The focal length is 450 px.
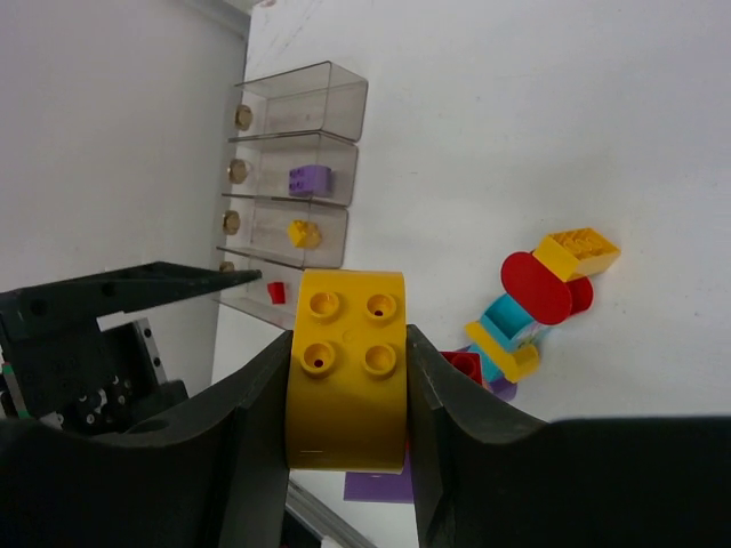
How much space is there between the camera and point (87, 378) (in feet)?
0.76

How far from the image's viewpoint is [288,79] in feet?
1.96

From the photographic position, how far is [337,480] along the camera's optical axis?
55.9 centimetres

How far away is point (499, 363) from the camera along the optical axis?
366 mm

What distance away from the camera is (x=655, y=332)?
323 millimetres

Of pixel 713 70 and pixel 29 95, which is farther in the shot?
pixel 29 95

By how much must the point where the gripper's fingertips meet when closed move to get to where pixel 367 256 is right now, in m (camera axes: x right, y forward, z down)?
(0.005, 0.384, -0.044)

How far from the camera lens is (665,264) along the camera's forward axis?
0.32 metres

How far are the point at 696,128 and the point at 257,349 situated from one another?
595 millimetres

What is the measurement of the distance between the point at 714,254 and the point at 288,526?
59.2 centimetres

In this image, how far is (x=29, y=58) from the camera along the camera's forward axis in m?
0.62

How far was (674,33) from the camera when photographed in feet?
1.05

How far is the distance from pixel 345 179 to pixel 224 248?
0.24 metres

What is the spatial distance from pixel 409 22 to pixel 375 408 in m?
0.50

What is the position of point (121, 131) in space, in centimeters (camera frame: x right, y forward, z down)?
(-39.4, 71.6, -23.3)

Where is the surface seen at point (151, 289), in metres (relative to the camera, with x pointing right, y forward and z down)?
(-0.116, 0.241, 0.007)

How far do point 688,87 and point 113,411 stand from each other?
429 millimetres

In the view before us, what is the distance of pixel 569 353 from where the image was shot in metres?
0.37

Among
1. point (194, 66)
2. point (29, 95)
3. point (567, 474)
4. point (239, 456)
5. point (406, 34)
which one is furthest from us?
point (194, 66)

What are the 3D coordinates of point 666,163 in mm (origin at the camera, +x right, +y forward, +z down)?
(215, 321, -82)

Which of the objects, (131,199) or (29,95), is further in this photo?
(131,199)

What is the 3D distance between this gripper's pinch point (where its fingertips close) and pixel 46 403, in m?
0.17

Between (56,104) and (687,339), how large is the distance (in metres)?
0.81

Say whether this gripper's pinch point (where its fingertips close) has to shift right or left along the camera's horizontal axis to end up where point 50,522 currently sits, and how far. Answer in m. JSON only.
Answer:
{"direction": "left", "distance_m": 0.021}

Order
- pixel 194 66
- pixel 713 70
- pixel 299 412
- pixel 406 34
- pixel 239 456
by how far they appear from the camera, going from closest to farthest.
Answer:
pixel 239 456, pixel 299 412, pixel 713 70, pixel 406 34, pixel 194 66

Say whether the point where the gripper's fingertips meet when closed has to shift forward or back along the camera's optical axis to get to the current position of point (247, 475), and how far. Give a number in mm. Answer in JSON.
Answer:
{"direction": "back", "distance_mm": 70}
